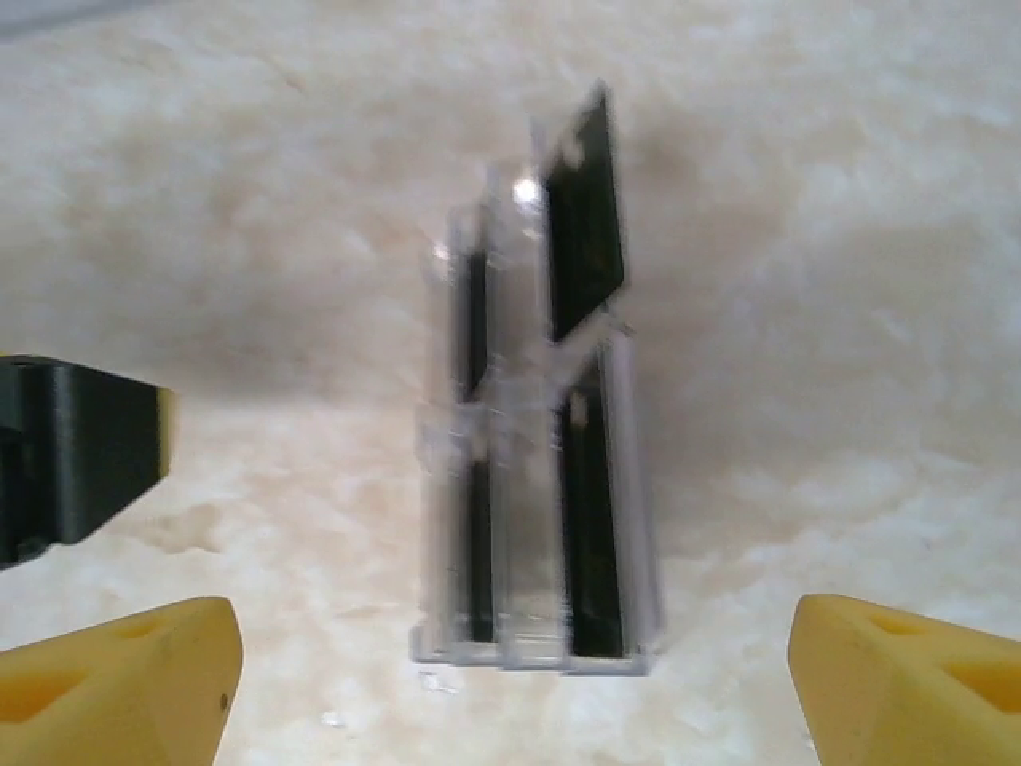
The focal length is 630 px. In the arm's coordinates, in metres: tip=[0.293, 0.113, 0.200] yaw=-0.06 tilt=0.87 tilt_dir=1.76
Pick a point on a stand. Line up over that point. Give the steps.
Stand: pixel (535, 511)
Going straight down, the gripper lands at: (598, 634)
Error right in the image ≈ -0.042 m
Error up in the image ≈ 0.056 m
Image right, in the arm's axes = (cos(yaw), sin(yaw)) = (cos(-0.06), sin(-0.06)) = (0.998, -0.060)
Image up, in the arm's axes = (-sin(yaw), cos(yaw)) = (0.060, 0.998)
Move = error right × image right + error up × image up = -0.042 × (0.998, -0.060) + 0.056 × (0.060, 0.998) = (-0.039, 0.058) m
Target = tip + move = (0.293, 0.113) + (-0.039, 0.058) = (0.254, 0.171) m
Distance to move = √((-0.039)² + 0.058²) = 0.070 m
Lined up before the move (within 0.02 m)? 0.070 ≥ 0.02, so no
